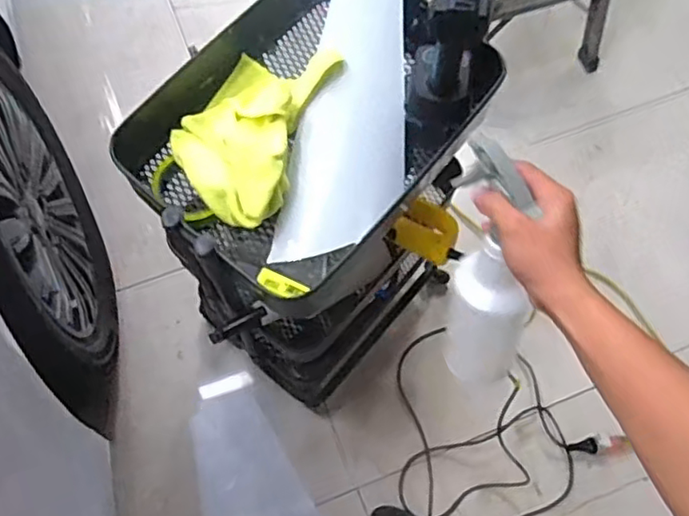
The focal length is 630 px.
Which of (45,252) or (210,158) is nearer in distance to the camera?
(210,158)

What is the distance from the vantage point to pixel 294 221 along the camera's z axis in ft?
2.550

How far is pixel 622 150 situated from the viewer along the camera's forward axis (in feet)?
5.256

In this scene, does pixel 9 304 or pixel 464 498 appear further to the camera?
pixel 464 498

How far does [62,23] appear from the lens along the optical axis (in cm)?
166.8

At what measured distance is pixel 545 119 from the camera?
162.0 cm

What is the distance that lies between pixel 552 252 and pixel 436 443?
893mm

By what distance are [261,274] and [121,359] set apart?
771 mm

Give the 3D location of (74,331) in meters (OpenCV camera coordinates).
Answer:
(-0.469, 0.127, 1.093)

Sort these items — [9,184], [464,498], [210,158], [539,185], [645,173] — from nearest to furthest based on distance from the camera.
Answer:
[539,185], [210,158], [9,184], [464,498], [645,173]

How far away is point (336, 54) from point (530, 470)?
94.2 centimetres

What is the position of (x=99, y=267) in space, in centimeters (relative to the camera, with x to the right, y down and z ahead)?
(-52.8, 2.2, 135.4)

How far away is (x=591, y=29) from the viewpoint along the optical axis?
5.392 feet

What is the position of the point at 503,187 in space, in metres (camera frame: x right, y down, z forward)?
(0.139, -0.062, 0.552)

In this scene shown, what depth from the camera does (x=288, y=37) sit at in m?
0.890

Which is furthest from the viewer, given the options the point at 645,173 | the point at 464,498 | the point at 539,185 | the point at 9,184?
the point at 645,173

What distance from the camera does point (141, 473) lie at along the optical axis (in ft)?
4.238

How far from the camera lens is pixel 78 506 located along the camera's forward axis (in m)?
0.844

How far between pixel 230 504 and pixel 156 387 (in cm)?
29.7

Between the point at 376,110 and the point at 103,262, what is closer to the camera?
the point at 376,110

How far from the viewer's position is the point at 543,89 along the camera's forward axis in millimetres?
1724

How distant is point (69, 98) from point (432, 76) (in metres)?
1.266

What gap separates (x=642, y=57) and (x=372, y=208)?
1249 millimetres
